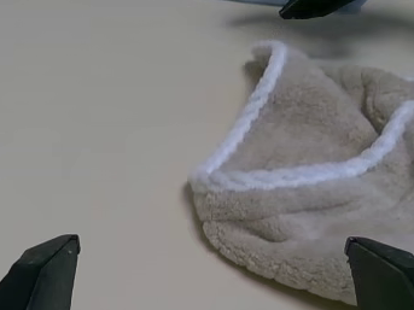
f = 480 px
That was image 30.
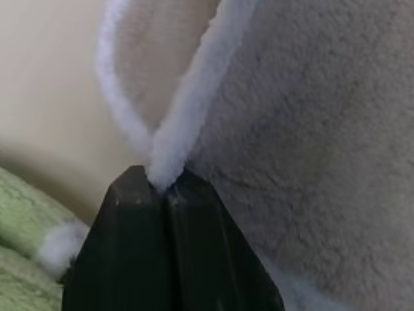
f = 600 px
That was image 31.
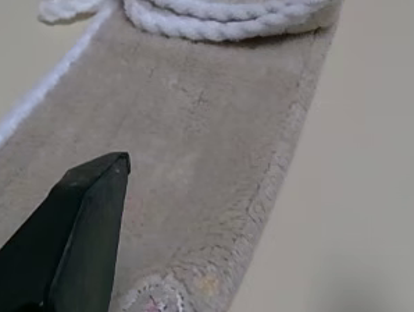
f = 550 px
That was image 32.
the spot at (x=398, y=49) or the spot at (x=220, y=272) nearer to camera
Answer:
the spot at (x=220, y=272)
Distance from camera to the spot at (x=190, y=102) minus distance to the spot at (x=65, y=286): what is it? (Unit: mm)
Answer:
roughly 155 millimeters
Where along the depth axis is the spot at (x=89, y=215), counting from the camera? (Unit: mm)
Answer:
roughly 97 millimeters
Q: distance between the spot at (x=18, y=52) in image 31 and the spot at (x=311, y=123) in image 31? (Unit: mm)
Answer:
roughly 105 millimeters
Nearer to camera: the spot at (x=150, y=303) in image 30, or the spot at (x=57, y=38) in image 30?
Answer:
the spot at (x=150, y=303) in image 30
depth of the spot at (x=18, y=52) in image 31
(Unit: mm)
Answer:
roughly 193 millimeters
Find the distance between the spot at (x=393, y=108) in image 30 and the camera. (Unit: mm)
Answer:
roughly 296 millimeters
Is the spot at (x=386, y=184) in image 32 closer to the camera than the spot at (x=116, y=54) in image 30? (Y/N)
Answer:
Y
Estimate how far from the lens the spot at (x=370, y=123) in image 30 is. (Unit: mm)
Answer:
roughly 289 millimeters
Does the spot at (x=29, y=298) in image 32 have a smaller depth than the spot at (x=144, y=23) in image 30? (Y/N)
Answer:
Y
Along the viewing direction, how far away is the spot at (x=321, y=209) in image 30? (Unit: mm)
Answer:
roughly 225 millimeters
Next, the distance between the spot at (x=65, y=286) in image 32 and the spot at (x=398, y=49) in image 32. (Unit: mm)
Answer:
roughly 218 millimeters
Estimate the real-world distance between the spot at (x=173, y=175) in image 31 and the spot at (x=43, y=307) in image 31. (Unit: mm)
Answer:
roughly 60 millimeters
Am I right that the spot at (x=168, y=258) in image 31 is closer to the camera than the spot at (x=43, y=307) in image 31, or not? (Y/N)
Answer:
Y
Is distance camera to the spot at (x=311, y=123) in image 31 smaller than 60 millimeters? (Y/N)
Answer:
N
